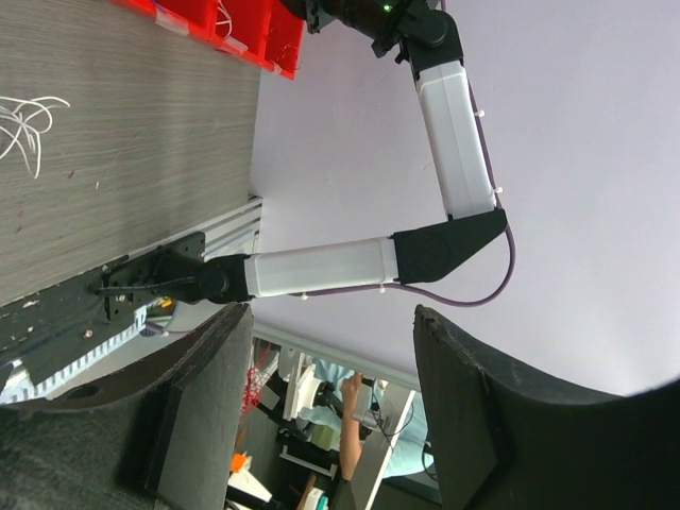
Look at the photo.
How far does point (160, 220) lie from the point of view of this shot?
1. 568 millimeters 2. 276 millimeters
1
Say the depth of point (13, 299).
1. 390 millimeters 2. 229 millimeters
1
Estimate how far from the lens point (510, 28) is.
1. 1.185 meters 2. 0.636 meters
2
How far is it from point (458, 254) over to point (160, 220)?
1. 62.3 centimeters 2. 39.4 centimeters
2
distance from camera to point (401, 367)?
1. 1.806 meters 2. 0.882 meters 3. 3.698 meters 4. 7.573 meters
2
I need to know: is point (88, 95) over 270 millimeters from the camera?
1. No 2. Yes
2
